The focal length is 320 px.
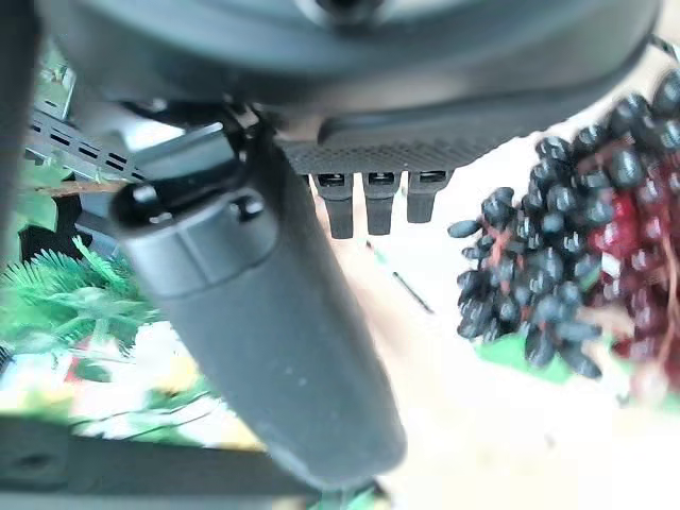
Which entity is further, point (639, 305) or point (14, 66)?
point (639, 305)

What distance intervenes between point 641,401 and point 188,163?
10.94 inches

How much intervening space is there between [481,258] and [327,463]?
21.8cm

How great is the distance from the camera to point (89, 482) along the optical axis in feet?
0.476

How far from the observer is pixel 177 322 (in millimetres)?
59

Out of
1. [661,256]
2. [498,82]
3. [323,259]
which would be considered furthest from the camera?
[661,256]

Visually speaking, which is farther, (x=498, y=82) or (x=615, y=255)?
(x=615, y=255)

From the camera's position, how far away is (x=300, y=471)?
8.6 centimetres

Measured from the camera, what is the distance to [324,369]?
0.070m

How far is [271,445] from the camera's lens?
78 mm

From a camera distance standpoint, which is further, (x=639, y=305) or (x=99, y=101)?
(x=639, y=305)

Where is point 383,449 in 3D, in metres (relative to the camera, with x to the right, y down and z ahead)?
(0.012, 0.052, 0.089)

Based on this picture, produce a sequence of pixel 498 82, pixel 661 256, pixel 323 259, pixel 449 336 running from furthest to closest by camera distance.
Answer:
pixel 449 336
pixel 661 256
pixel 323 259
pixel 498 82

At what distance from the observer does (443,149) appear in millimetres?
72

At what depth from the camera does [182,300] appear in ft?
0.184

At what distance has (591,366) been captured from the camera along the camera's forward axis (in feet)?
0.713

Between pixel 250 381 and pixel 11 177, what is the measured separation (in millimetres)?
63

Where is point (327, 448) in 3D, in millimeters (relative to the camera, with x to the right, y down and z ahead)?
(-3, 47, 81)

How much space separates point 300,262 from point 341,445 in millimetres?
52

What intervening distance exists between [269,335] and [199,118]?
3.9 cm

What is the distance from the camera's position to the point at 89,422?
0.738 feet

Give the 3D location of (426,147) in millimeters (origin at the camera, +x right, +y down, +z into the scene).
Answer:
(20, -27, 73)

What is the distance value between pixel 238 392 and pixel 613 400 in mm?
258
